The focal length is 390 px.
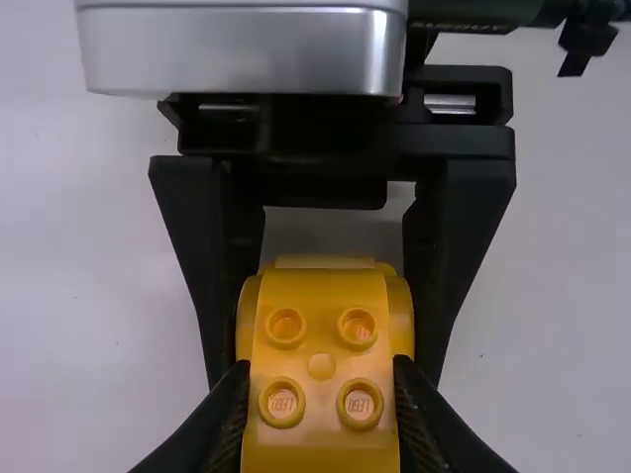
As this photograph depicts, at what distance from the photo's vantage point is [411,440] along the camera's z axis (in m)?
0.070

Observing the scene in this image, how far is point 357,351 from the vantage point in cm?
9.0

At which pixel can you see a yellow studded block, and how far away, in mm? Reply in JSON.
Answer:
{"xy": [321, 340], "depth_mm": 91}

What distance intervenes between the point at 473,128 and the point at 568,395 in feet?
0.337

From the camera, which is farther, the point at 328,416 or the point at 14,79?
the point at 14,79

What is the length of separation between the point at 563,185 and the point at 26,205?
25.8 cm

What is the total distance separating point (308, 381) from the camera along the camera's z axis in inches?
3.40

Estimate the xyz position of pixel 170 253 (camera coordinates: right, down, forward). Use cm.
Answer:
(-6.3, 0.8, 16.9)

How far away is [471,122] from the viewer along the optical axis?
10.6 centimetres

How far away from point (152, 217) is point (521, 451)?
17.3 centimetres

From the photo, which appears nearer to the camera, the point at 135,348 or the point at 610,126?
the point at 135,348

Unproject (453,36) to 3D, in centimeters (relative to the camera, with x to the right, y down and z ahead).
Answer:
(9.0, -13.1, 25.0)

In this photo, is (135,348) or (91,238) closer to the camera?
(135,348)

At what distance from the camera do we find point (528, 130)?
0.203 m

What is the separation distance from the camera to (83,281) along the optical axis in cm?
16.3

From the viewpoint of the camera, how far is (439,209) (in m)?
0.098

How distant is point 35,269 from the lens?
16.7 centimetres

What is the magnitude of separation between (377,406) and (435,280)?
36mm
